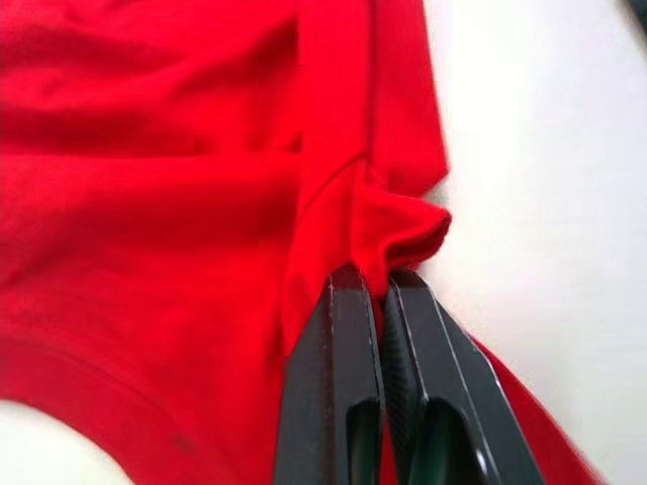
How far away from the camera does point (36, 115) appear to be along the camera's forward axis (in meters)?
0.155

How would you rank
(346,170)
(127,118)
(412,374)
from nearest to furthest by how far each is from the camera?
(412,374)
(346,170)
(127,118)

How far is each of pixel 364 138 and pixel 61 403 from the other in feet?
0.415

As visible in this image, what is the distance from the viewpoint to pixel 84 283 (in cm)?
13.6

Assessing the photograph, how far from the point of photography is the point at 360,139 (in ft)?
0.373

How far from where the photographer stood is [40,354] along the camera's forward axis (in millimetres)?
131

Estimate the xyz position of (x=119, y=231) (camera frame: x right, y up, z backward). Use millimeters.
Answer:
(-70, 3, -136)

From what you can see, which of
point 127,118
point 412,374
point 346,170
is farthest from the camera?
point 127,118

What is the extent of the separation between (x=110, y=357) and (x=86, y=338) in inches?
0.45

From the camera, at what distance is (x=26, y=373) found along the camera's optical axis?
129 millimetres

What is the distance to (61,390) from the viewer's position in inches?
5.00

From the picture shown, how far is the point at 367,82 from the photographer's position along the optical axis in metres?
0.131

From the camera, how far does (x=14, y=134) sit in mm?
155

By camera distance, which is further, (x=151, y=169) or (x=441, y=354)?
(x=151, y=169)

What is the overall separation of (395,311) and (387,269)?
11 millimetres

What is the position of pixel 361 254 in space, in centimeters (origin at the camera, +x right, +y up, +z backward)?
(0.8, -0.3, -8.6)

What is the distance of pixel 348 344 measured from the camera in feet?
0.211

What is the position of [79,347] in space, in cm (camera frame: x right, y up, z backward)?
(-8.1, -3.5, -13.0)

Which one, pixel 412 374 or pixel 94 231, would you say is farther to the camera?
pixel 94 231

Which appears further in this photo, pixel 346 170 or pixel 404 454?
pixel 346 170

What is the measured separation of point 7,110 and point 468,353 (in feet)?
0.619

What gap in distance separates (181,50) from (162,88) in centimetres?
2.4

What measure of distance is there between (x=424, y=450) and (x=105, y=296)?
11.6 centimetres
